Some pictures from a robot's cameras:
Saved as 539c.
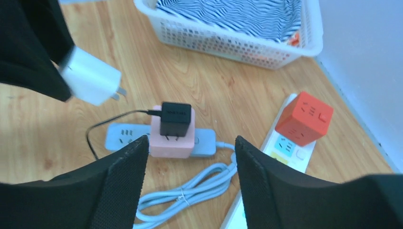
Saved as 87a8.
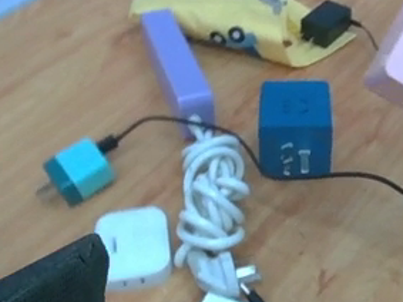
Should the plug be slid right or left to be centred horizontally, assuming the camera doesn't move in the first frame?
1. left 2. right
2
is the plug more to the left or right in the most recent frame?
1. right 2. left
2
